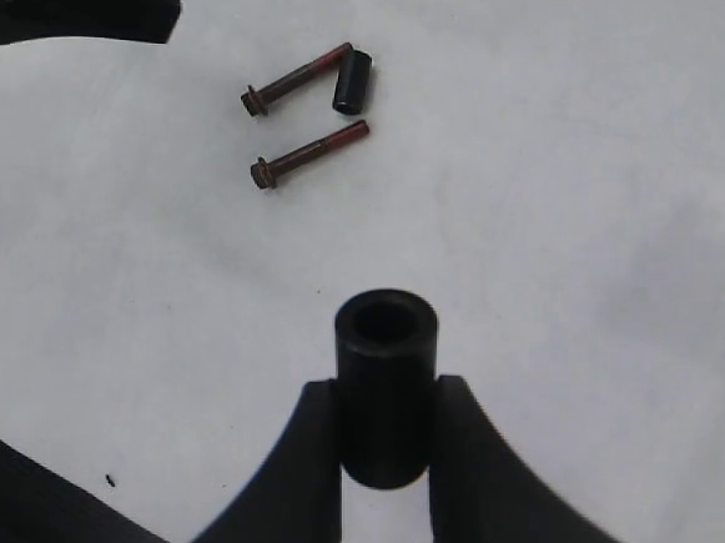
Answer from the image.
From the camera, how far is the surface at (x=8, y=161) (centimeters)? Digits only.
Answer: 42
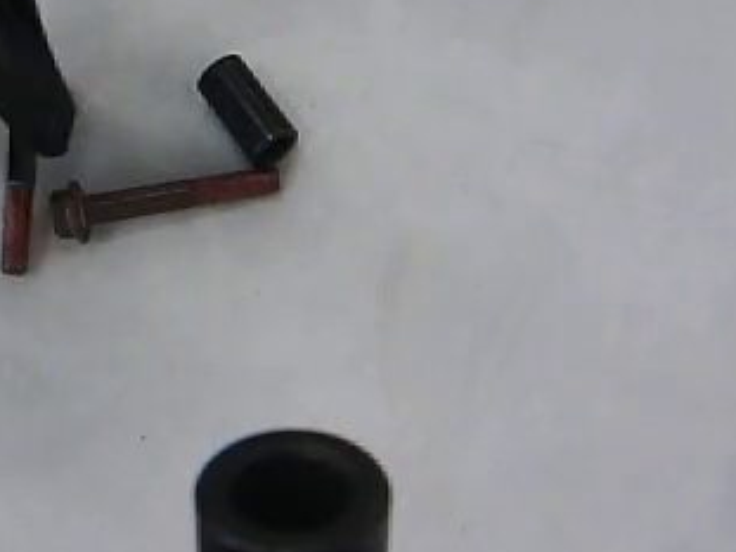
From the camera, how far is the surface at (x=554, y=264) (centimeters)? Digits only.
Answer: 37
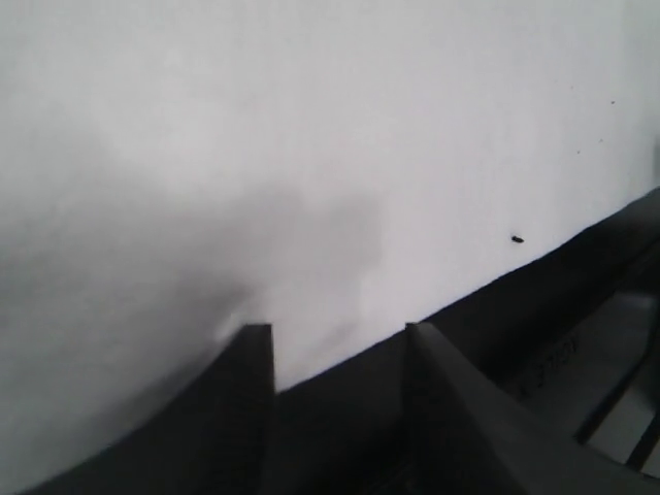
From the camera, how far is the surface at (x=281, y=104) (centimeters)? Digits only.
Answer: 11
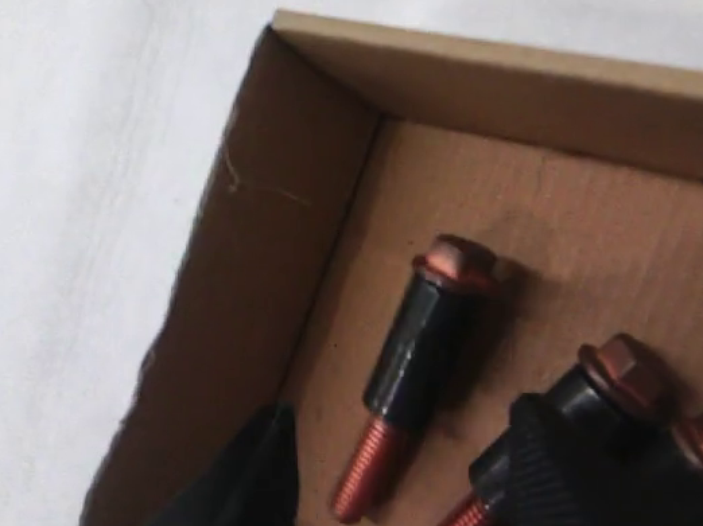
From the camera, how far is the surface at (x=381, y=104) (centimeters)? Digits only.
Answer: 17
